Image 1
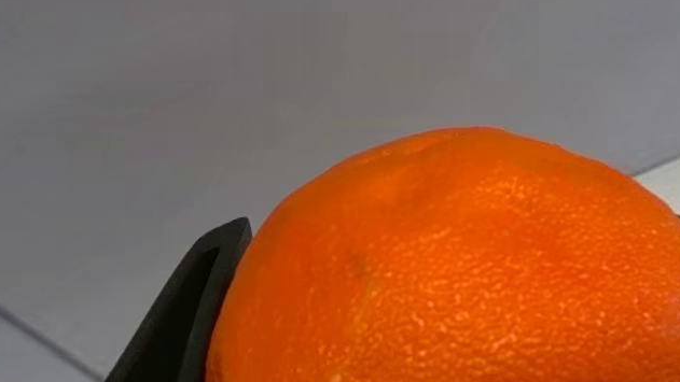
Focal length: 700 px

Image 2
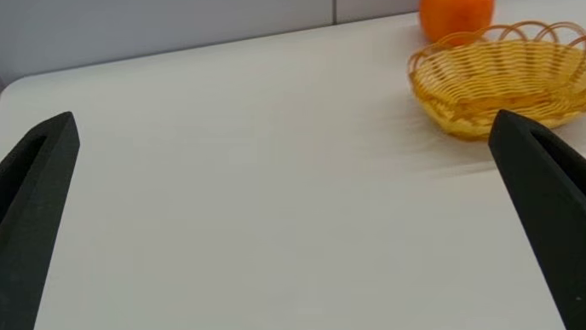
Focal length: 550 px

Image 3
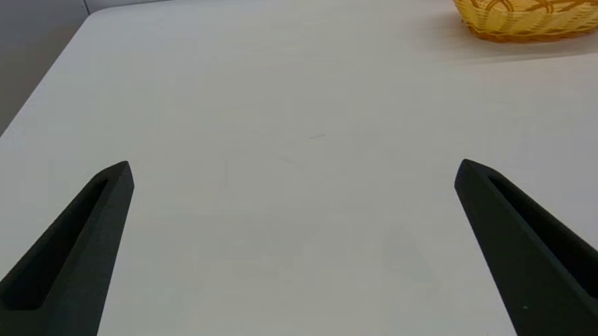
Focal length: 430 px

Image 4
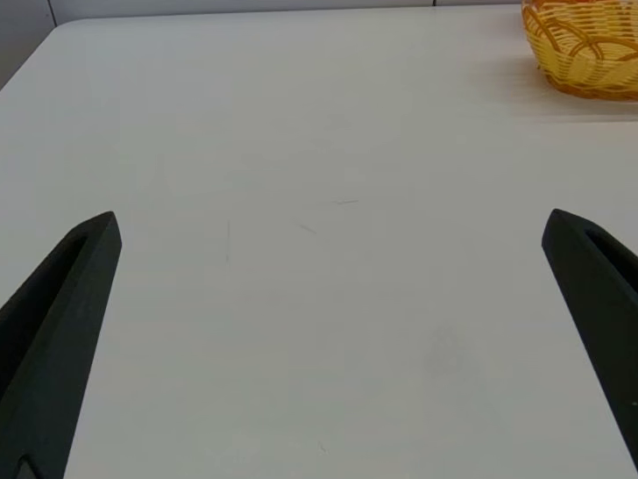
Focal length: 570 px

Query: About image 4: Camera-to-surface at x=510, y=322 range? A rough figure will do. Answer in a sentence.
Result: Looking through the camera, the surface at x=510, y=322 is about 10 in away.
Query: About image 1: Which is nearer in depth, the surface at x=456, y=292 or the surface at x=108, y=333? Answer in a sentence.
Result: Depth-wise, of the surface at x=456, y=292 and the surface at x=108, y=333, the nearer is the surface at x=456, y=292.
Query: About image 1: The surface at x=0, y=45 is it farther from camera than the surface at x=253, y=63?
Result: no
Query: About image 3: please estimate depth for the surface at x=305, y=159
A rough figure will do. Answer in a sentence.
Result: Along the camera's viewing axis, the surface at x=305, y=159 is 12 in out.
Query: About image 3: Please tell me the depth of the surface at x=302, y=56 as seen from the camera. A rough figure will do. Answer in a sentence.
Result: The camera is separated from the surface at x=302, y=56 by 17 in.
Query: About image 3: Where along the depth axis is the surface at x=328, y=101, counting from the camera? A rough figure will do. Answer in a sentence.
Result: From the look of it, the surface at x=328, y=101 is 15 in from the camera.
